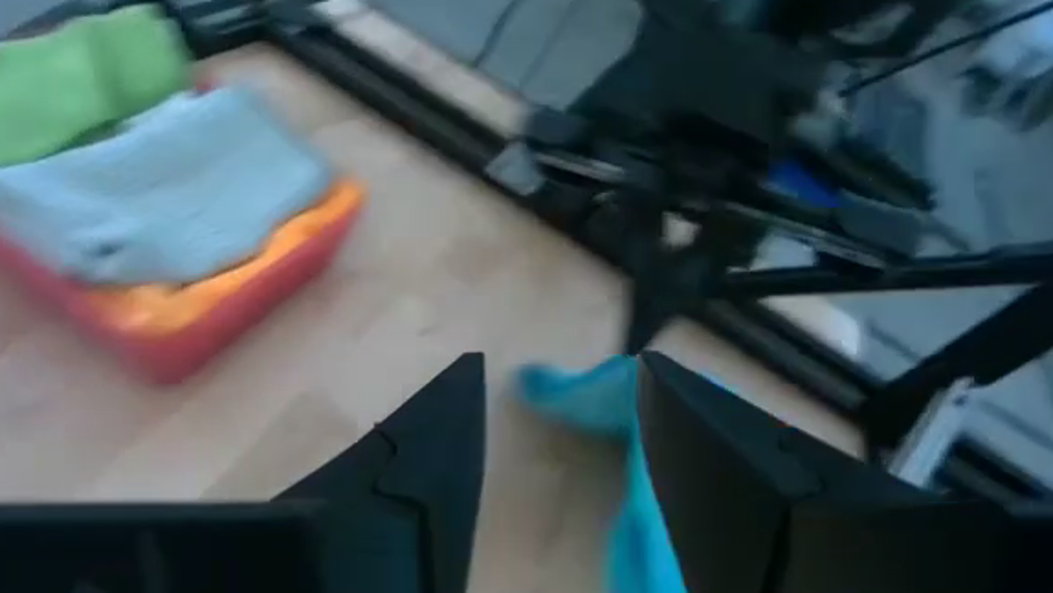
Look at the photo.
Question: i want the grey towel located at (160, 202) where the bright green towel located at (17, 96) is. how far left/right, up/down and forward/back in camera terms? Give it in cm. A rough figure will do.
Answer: left: 9, up: 7, forward: 0

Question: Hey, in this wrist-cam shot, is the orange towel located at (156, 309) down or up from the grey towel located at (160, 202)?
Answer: down

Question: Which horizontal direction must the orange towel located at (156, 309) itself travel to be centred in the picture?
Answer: right

